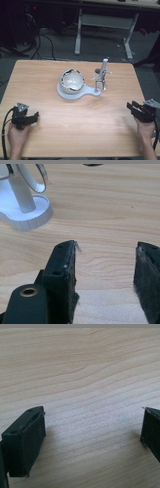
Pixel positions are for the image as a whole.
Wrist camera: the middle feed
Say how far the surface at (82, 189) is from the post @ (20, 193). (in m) 0.101 m.
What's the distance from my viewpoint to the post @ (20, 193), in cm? 25.4 cm.
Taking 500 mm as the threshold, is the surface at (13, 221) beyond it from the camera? No.
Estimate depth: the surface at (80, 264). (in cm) 21.9 cm.
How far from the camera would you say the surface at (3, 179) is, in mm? 221 mm.
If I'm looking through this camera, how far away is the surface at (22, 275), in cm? 22.0 cm.
